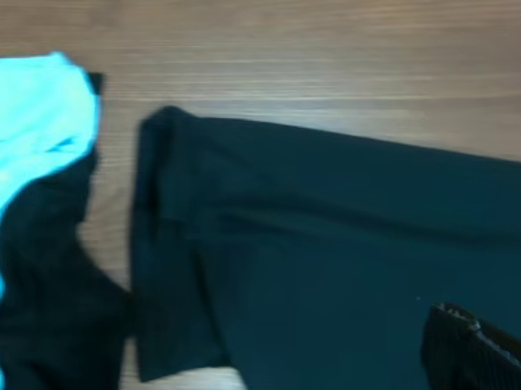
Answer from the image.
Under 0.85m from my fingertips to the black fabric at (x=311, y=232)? yes
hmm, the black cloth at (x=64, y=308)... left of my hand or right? left
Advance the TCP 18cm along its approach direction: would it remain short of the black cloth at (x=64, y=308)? yes
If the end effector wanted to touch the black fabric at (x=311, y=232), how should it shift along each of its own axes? 0.102m to the right, 0.196m down and 0.306m forward
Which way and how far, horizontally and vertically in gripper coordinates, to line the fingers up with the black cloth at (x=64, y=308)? 0.135m to the left and 0.236m down
